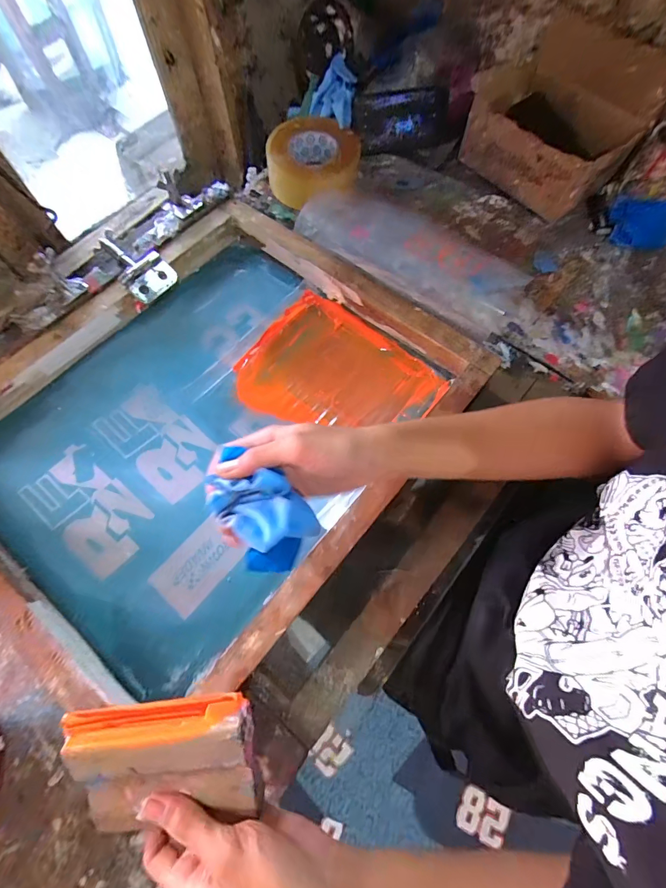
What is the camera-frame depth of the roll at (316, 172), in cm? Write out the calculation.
Edge pixels: (266, 159), (360, 159)
Physical size across the line of sight ~ 14.9 cm
Size in pixels = 360 - 266 = 94 px
Focal length ~ 400 px
Distance from the camera = focal length * physical size / size in pixels = 400 * 14.9 / 94 = 63.4 cm
